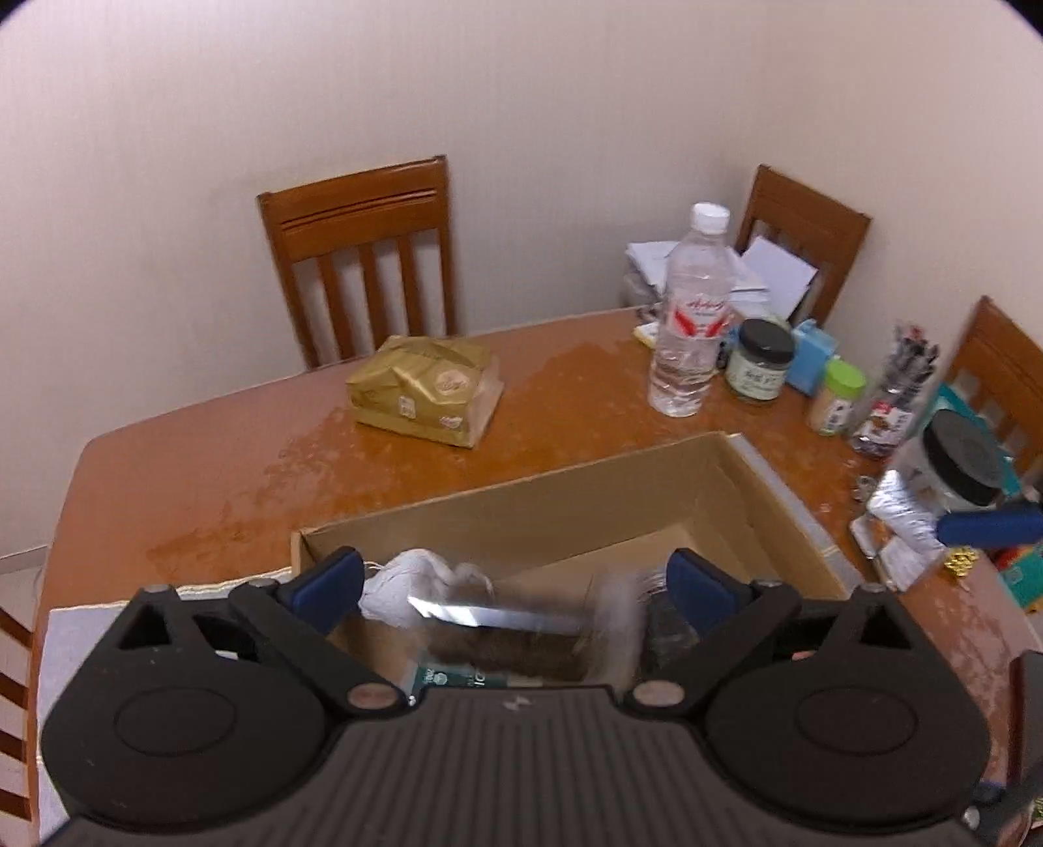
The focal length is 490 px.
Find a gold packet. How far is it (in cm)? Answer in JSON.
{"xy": [424, 391], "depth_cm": 42.9}
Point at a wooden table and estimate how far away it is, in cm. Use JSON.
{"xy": [229, 457], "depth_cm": 44.1}
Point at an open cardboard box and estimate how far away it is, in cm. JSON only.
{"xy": [587, 502], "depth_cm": 31.9}
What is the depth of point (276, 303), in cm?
93.9
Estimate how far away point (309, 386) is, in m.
0.526
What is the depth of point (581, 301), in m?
1.245
